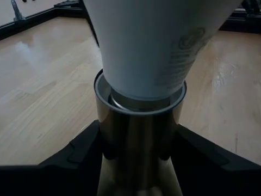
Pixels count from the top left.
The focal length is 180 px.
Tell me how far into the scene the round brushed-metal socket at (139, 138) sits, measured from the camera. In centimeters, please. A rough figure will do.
About 7 centimeters.
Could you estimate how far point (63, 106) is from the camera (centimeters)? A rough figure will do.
About 18 centimeters.
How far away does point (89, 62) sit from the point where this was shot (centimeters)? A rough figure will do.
About 25 centimeters.
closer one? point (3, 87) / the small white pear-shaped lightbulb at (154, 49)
The small white pear-shaped lightbulb at (154, 49).
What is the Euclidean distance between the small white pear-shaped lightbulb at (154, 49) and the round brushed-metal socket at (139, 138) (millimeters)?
About 40 millimeters.
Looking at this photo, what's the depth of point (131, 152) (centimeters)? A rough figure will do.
About 8 centimeters.
